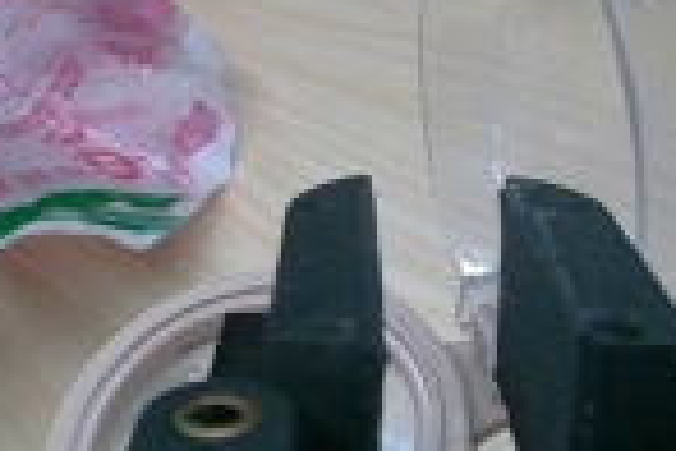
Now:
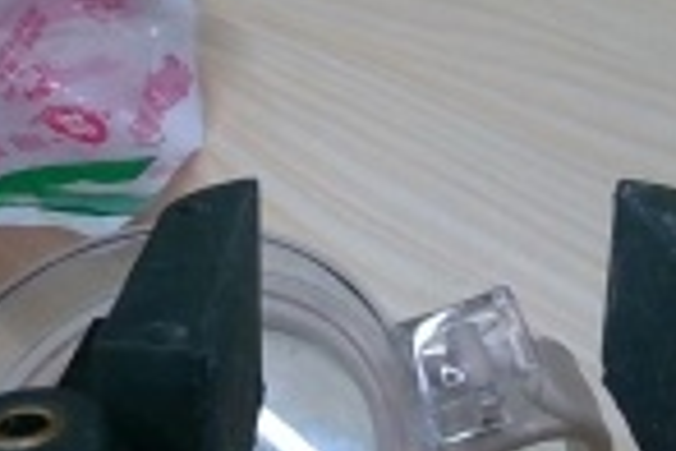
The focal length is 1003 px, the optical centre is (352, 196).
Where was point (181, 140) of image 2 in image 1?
[209, 176]
